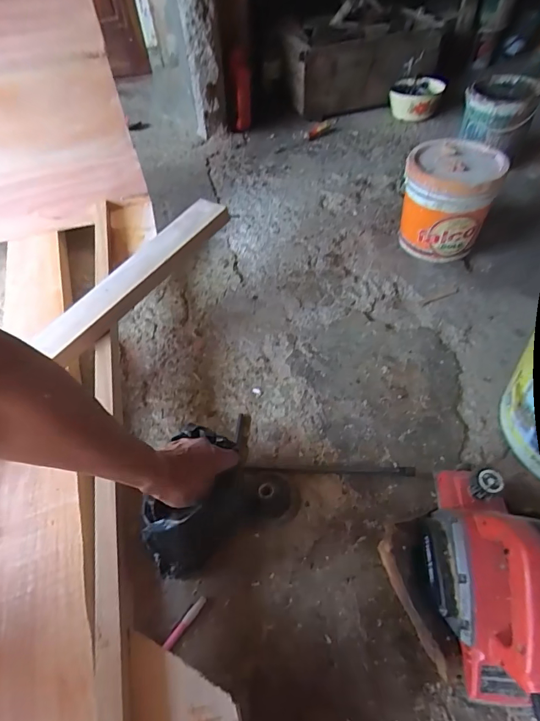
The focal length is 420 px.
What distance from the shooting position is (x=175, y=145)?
1.412 meters

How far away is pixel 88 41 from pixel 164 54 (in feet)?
4.049

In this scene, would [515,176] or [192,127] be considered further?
[192,127]

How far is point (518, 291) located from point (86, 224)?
100.5 cm

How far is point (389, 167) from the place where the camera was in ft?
4.250

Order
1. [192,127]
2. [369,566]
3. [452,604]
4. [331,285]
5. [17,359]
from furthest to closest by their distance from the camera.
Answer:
[192,127], [331,285], [369,566], [452,604], [17,359]

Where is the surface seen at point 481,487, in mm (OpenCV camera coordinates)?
(268, 160, 531)

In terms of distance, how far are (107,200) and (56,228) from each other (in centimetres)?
14.6

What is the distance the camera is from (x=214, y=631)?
21.06 inches

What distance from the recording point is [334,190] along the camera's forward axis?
120.5 cm

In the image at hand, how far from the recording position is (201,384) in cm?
79.1

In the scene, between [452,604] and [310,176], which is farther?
[310,176]

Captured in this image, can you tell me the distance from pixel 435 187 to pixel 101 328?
699 mm

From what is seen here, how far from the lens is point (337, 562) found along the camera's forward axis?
22.67 inches

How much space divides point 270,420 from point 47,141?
75.2 cm

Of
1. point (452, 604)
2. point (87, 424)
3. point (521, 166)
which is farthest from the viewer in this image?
point (521, 166)

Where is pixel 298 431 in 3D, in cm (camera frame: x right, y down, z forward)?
(4.9, 11.9, 70.8)

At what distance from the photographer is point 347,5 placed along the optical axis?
1.534 metres

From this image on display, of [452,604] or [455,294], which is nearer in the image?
[452,604]

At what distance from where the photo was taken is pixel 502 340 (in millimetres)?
812

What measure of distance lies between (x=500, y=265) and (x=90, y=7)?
3.130 ft

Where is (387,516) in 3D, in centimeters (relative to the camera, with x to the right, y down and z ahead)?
(16.9, 22.5, 60.6)

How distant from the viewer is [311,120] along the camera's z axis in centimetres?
150.4
